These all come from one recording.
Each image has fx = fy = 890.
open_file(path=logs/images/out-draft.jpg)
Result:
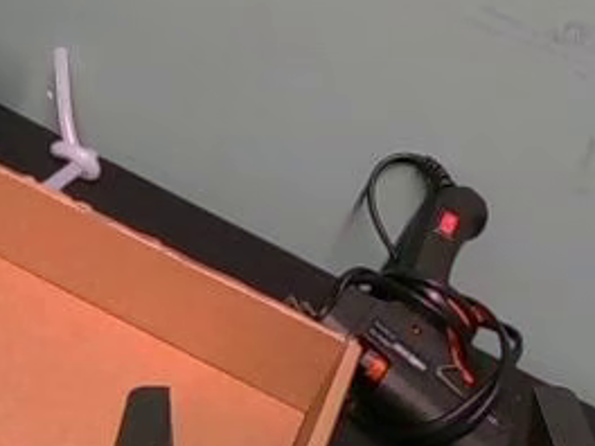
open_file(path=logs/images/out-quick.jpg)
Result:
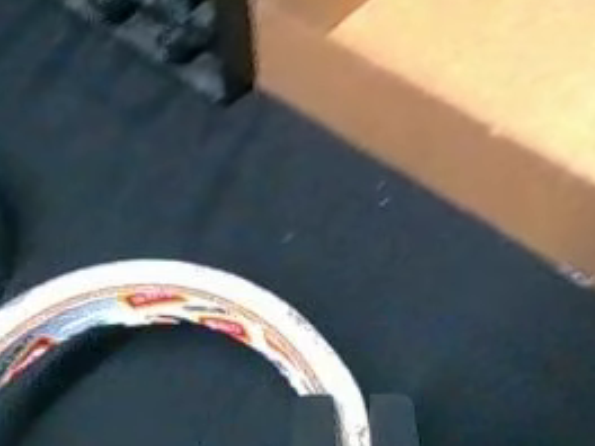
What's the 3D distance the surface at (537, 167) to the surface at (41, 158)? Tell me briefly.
Straight line: 0.147 m.
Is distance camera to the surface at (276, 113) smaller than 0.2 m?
nope
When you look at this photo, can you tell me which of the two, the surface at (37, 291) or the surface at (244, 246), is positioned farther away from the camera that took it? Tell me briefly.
That's the surface at (244, 246).
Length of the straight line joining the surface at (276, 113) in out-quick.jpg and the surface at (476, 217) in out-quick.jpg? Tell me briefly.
My estimate is 0.072 m.
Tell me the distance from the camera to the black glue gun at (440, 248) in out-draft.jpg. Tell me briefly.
That's 0.374 m.
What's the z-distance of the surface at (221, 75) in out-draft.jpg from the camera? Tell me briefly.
I'd say 0.425 m.
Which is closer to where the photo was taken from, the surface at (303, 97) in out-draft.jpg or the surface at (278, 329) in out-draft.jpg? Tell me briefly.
Looks like the surface at (278, 329) in out-draft.jpg.
